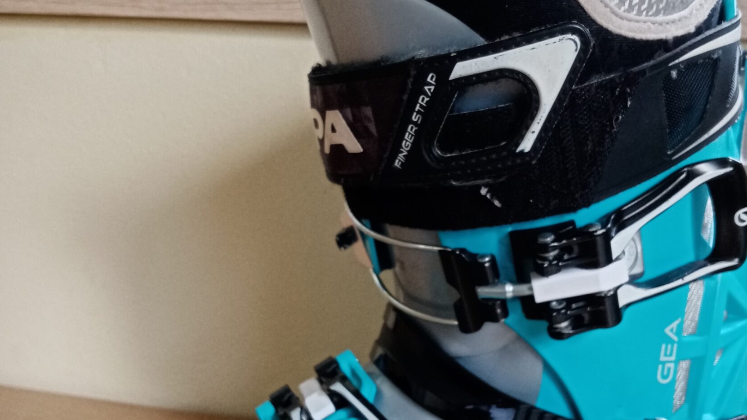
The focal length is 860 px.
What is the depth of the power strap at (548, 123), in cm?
27.7
